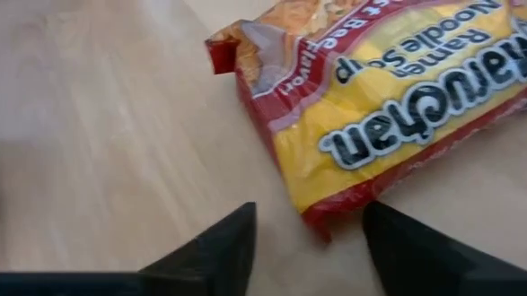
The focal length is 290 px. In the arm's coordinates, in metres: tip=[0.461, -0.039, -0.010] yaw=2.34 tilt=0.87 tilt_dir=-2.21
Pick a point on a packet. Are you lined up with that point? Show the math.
Packet: pixel (377, 77)
Going straight down, the gripper lands at: (310, 211)
Error right in the picture ≈ 0.025 m
Error up in the picture ≈ 0.029 m
Picture right, in the arm's axes = (cos(yaw), sin(yaw)) = (cos(2.34), sin(2.34)) = (-0.696, 0.718)
Picture up, in the arm's axes = (-sin(yaw), cos(yaw)) = (-0.718, -0.696)
Move = error right × picture right + error up × picture up = 0.025 × (-0.696, 0.718) + 0.029 × (-0.718, -0.696) = (-0.038, -0.002) m
New position = tip + move = (0.461, -0.039) + (-0.038, -0.002) = (0.423, -0.041) m
Length of the move = √((-0.038)² + (-0.002)²) = 0.038 m
Lined up (within 0.02 m)? 0.038 ≥ 0.02, so no
